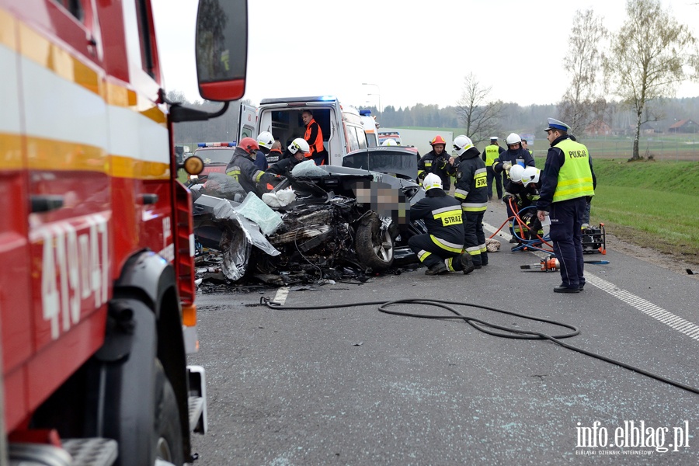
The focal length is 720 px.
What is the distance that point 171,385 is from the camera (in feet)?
7.69

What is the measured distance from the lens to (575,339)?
579 cm

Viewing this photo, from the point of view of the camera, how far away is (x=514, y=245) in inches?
492

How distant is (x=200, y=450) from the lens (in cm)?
369

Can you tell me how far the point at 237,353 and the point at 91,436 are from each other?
12.9 ft

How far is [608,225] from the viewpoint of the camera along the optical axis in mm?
15820

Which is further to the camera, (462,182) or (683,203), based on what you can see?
(683,203)

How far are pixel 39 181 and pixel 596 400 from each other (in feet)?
12.4

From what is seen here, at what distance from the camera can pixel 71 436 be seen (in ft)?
5.62

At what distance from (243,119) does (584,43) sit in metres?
47.4

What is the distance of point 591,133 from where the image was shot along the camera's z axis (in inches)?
2244

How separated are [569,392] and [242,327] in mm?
3136

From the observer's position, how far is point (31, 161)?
1355mm

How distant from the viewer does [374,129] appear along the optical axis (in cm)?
2019

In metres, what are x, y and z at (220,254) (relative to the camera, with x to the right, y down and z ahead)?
(-1.73, 0.29, 9.59)

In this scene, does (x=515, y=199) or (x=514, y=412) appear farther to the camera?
(x=515, y=199)

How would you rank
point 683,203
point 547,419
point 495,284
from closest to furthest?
1. point 547,419
2. point 495,284
3. point 683,203

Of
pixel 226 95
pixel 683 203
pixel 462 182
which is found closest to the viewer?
pixel 226 95

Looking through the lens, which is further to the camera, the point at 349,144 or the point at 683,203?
the point at 683,203

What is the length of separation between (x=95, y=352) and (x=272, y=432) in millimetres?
2265

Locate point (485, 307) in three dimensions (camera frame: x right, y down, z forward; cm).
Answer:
(133, 73, 699)

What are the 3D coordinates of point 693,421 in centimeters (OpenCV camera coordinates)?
(190, 104, 395)

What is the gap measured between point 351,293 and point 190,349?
5279 millimetres
